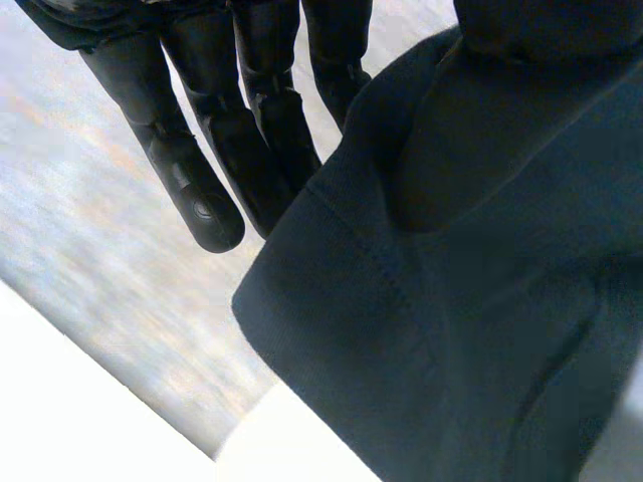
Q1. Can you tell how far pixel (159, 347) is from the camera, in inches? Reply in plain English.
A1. Estimated at 25.0in.

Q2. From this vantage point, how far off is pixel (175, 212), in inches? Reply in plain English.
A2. 24.3in from the camera.

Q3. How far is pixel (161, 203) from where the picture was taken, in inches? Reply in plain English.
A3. The camera is 24.2in from pixel (161, 203).

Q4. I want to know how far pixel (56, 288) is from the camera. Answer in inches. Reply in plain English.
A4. The camera is 24.2in from pixel (56, 288).

